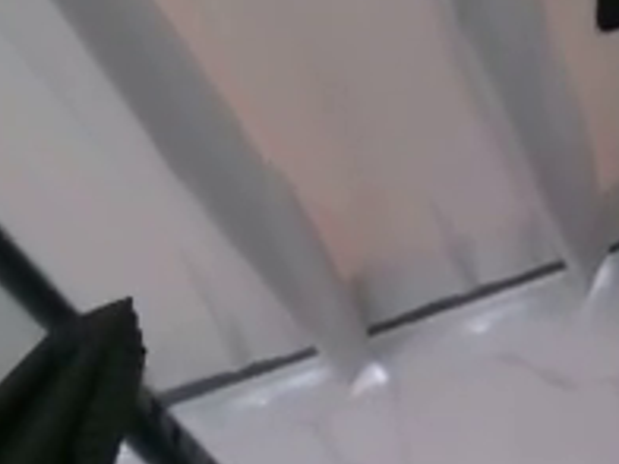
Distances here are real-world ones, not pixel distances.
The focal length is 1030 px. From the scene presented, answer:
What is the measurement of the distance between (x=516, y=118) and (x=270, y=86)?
321mm

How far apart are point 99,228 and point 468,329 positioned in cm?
55.1

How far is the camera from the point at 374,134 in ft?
4.631

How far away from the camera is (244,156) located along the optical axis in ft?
4.576

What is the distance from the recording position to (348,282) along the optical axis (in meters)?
1.557

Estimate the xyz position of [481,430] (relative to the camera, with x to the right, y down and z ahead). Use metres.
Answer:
(0.244, 0.280, 1.396)

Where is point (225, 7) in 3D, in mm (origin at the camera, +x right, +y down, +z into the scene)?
(-92, -263, 1286)

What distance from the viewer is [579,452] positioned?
1301 millimetres

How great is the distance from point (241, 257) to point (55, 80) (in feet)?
1.083

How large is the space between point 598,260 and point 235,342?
570 millimetres

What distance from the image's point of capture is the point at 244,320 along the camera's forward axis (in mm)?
1573

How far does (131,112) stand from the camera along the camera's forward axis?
4.288ft

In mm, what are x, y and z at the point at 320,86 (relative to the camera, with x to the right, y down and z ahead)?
(21, -183, 1361)

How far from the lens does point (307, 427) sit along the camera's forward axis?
1530mm

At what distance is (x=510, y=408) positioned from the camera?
140.0 cm

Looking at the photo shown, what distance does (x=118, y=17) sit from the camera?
1.262 m
